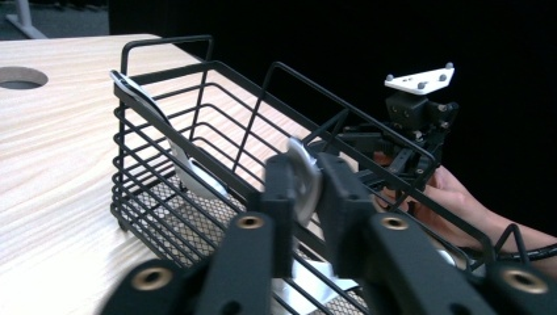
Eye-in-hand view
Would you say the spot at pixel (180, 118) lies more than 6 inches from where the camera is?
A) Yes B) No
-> A) Yes
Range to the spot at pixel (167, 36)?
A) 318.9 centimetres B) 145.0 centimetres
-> B) 145.0 centimetres
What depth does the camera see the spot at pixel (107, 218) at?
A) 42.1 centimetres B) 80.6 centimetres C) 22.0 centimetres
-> C) 22.0 centimetres
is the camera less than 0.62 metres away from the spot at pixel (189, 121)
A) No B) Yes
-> B) Yes
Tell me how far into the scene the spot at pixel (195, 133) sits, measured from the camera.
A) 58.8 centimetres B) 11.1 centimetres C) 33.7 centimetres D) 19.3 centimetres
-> C) 33.7 centimetres
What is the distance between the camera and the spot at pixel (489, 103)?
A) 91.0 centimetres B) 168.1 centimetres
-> A) 91.0 centimetres
